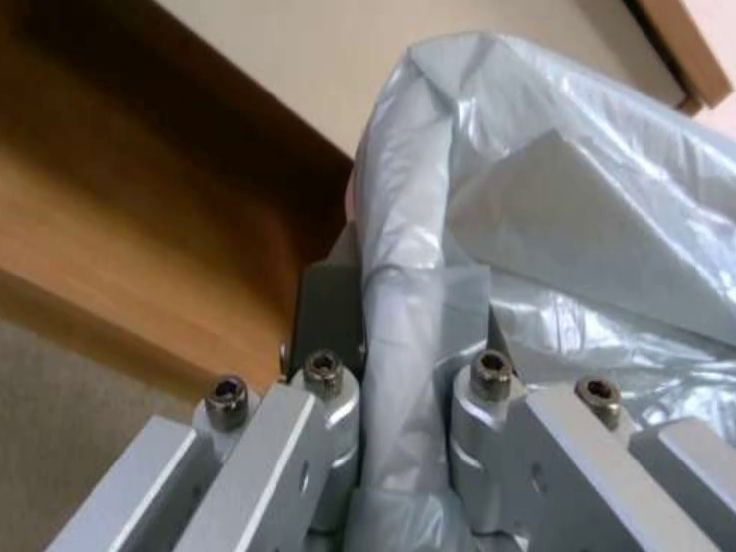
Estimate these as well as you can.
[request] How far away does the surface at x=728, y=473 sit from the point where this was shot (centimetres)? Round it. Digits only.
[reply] 8
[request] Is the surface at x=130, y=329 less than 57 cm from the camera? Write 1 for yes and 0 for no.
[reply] 1
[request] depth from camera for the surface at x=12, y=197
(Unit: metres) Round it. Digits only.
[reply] 0.36
